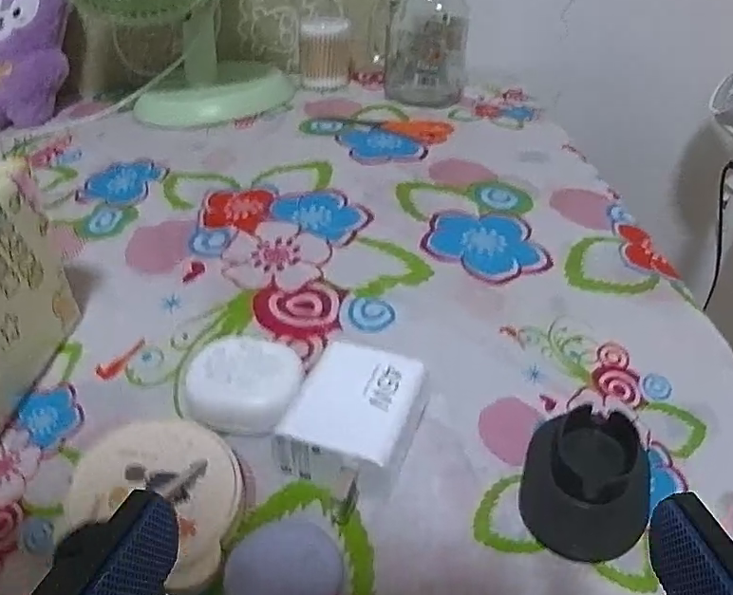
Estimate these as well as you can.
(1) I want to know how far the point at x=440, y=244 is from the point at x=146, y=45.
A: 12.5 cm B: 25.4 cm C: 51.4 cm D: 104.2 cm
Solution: C
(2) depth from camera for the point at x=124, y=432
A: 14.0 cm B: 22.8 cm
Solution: B
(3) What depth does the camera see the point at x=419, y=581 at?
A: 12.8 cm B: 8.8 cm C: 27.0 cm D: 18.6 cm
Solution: D
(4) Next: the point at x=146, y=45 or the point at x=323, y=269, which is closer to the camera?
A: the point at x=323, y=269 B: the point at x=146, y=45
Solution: A
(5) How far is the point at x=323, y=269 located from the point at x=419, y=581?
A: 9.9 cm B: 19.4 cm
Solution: B
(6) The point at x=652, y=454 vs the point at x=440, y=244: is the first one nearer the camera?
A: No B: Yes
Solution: B
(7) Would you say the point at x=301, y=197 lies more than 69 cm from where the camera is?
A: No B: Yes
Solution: A
